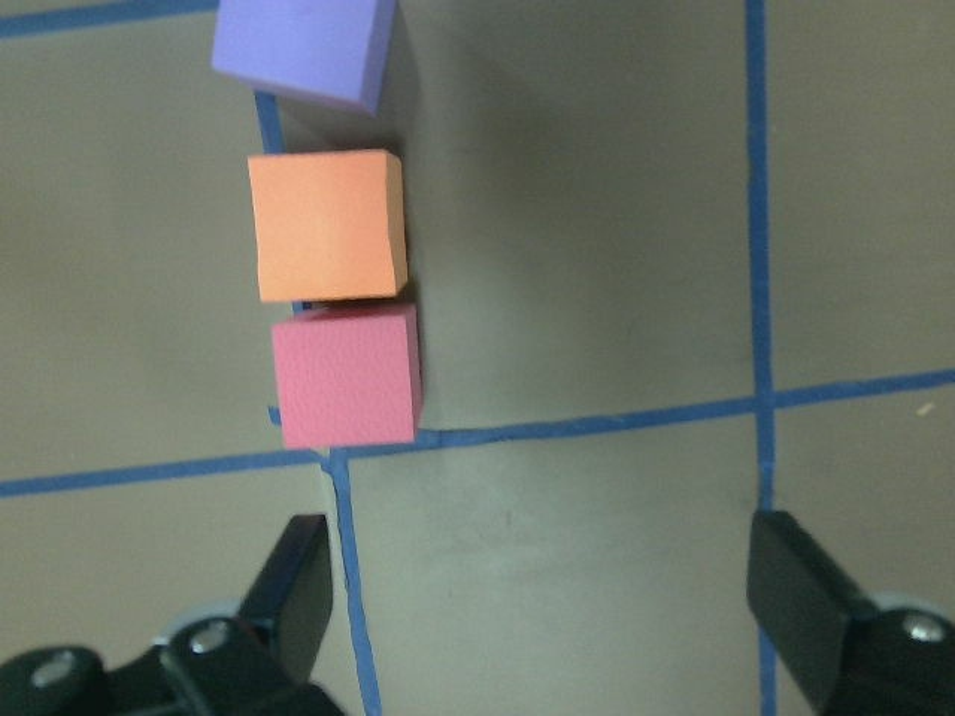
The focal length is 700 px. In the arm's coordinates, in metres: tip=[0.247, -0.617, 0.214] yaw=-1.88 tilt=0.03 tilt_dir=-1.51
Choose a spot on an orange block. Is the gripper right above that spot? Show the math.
Orange block: pixel (330, 209)
Where the gripper would land: (507, 349)
Offset right in the image ≈ -0.076 m
Offset up in the image ≈ 0.073 m
Image right, in the arm's axes = (cos(yaw), sin(yaw)) = (cos(-1.88), sin(-1.88)) = (-0.304, -0.953)
Image up, in the arm's axes = (-sin(yaw), cos(yaw)) = (0.953, -0.304)
Move = offset right · image right + offset up · image up = -0.076 · (-0.304, -0.953) + 0.073 · (0.953, -0.304) = (0.093, 0.050) m
New position = tip + move = (0.247, -0.617) + (0.093, 0.050) = (0.340, -0.567) m
Distance to move = √(0.093² + 0.050²) = 0.106 m
Lined up (within 0.02 m)? 0.106 ≥ 0.02, so no
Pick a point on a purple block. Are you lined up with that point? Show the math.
Purple block: pixel (314, 51)
Where the gripper would land: (507, 349)
Offset right in the image ≈ -0.078 m
Offset up in the image ≈ 0.135 m
Image right, in the arm's axes = (cos(yaw), sin(yaw)) = (cos(-1.88), sin(-1.88)) = (-0.304, -0.953)
Image up, in the arm's axes = (-sin(yaw), cos(yaw)) = (0.953, -0.304)
Move = offset right · image right + offset up · image up = -0.078 · (-0.304, -0.953) + 0.135 · (0.953, -0.304) = (0.152, 0.033) m
New position = tip + move = (0.247, -0.617) + (0.152, 0.033) = (0.399, -0.584) m
Distance to move = √(0.152² + 0.033²) = 0.156 m
Lined up (within 0.02 m)? 0.156 ≥ 0.02, so no
